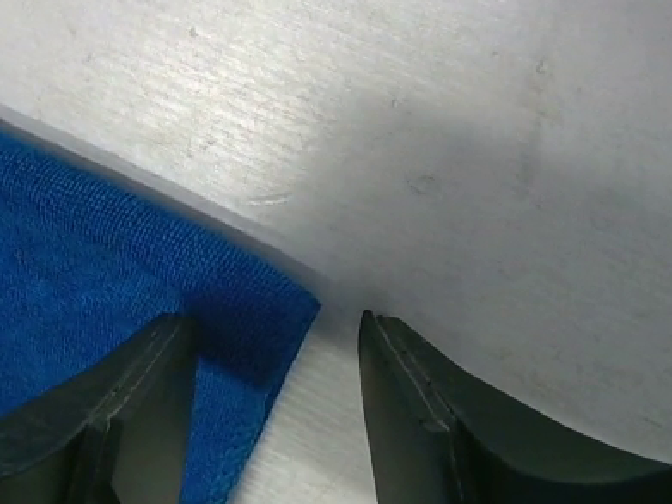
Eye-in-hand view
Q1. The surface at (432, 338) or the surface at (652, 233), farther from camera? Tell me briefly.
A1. The surface at (432, 338) is further away.

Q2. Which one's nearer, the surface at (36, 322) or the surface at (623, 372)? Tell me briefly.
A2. I'd say the surface at (623, 372).

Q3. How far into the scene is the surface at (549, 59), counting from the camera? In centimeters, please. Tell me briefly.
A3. Around 11.7 cm.

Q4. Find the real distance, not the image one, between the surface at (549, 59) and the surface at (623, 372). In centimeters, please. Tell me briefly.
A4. Somewhere around 6.4 cm.

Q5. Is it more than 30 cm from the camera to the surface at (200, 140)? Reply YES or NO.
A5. NO.

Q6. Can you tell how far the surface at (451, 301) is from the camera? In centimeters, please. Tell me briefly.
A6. Somewhere near 14.3 cm.

